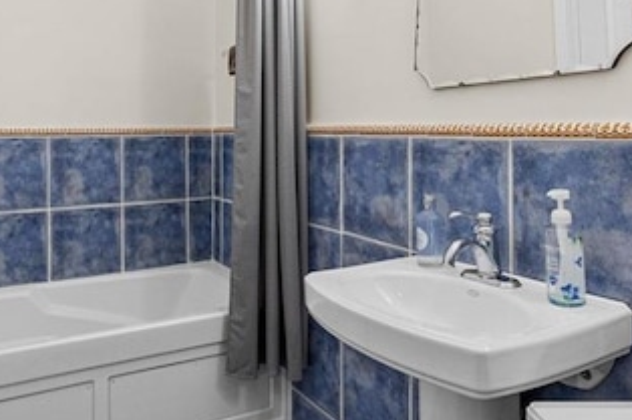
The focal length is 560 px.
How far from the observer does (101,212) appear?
97.5 inches

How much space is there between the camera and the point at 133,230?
8.43ft

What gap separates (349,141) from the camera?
6.18ft

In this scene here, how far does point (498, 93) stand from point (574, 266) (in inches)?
17.7

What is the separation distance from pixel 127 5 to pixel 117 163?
0.74m

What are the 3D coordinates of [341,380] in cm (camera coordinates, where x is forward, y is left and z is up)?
(202, -7, -56)

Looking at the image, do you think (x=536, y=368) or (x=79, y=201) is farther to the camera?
(x=79, y=201)

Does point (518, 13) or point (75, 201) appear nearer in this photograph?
point (518, 13)

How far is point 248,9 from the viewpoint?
1.96 m

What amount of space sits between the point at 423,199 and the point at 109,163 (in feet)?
4.91

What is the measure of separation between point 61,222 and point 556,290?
1.96 metres

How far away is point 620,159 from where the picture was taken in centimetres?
122

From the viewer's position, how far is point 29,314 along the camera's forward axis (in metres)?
2.29

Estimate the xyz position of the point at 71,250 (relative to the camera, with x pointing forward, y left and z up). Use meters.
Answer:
(2.43, 1.09, -0.17)

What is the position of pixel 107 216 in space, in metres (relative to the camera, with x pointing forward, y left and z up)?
(2.50, 0.95, -0.02)

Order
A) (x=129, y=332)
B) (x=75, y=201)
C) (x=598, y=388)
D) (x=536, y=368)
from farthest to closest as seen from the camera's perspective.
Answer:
1. (x=75, y=201)
2. (x=129, y=332)
3. (x=598, y=388)
4. (x=536, y=368)

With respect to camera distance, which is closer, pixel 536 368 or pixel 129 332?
pixel 536 368

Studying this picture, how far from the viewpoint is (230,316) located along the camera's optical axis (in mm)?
2097

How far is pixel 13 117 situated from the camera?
7.34 feet

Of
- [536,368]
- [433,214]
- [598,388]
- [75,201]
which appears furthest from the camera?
[75,201]

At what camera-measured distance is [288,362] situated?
6.82 ft

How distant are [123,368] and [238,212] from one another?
2.15 ft

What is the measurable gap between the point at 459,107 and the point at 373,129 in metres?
0.32
